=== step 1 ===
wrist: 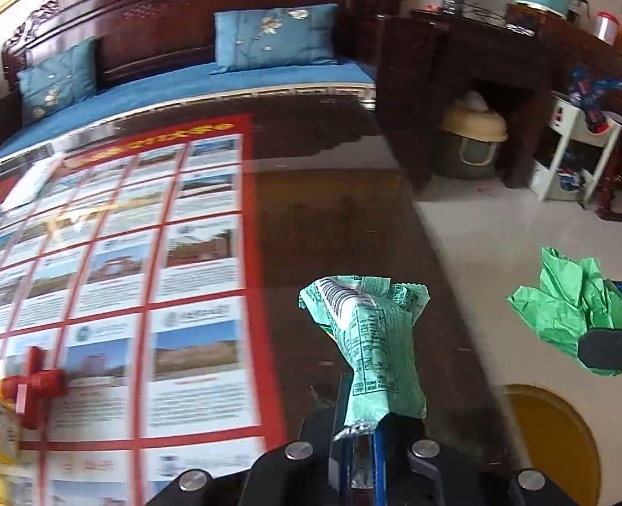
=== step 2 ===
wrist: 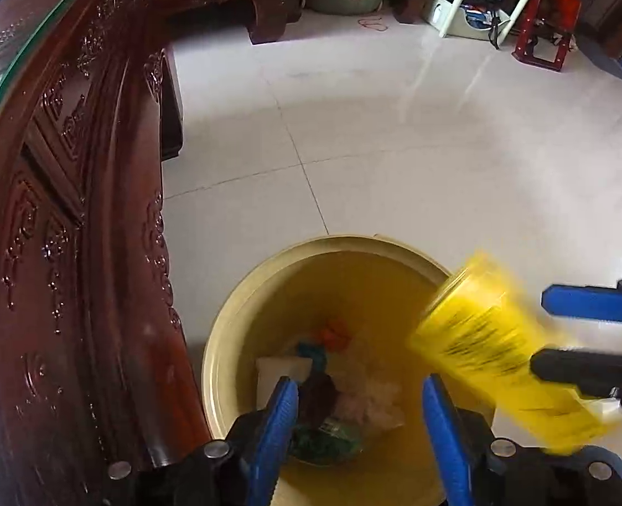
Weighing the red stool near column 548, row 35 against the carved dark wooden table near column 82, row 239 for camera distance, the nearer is the carved dark wooden table.
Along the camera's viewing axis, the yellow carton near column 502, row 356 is 0.127 metres out.
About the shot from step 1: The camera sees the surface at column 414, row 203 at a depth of 0.328 metres.
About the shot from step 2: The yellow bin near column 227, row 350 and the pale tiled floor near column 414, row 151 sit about 0.682 metres from each other.
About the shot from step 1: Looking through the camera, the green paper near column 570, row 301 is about 0.112 metres away.
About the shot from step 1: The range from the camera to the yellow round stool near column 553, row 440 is 0.403 metres.
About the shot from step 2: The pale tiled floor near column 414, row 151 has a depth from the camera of 0.792 metres.
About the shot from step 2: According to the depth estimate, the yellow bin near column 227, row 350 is 0.307 metres from the camera.
